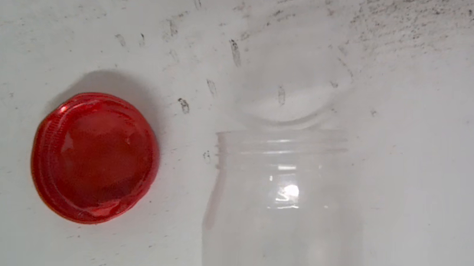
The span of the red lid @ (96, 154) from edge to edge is 6.6 centimetres.
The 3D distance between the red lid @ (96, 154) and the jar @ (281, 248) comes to 11.2 centimetres.
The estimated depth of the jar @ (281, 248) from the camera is 22.3 centimetres.
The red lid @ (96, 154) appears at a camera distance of 21.6 centimetres.
